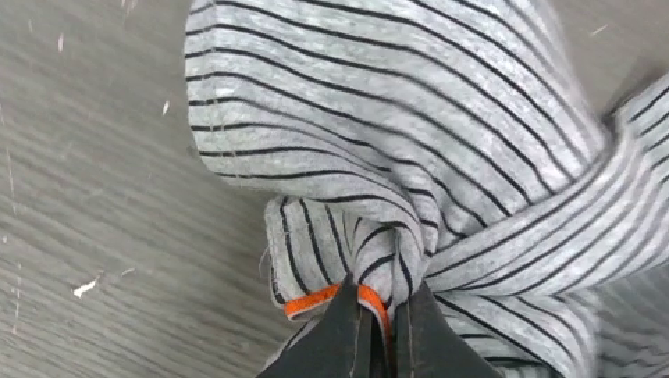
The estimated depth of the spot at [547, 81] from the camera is 0.165 m.
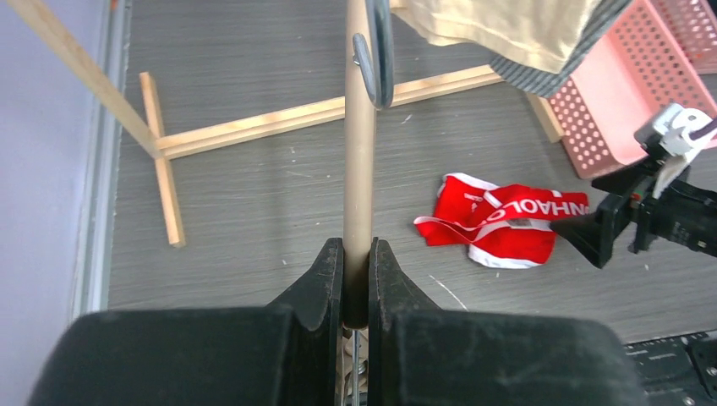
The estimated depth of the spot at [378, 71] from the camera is 0.106 m.
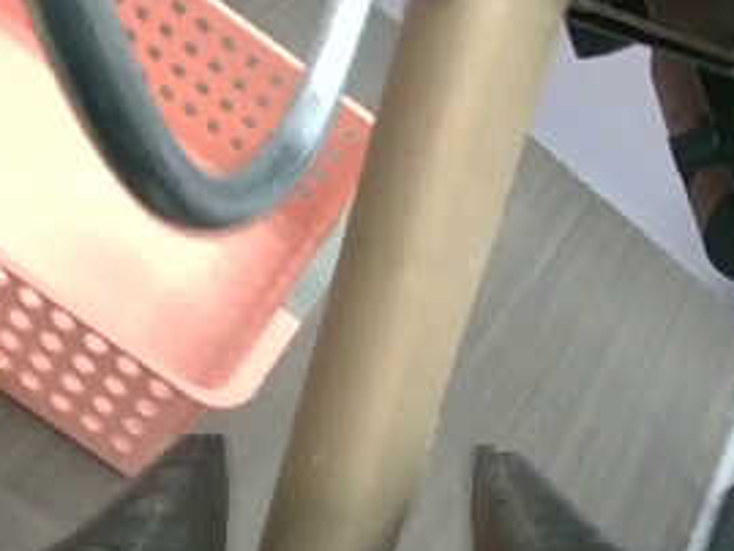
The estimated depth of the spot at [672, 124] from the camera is 0.312 m.
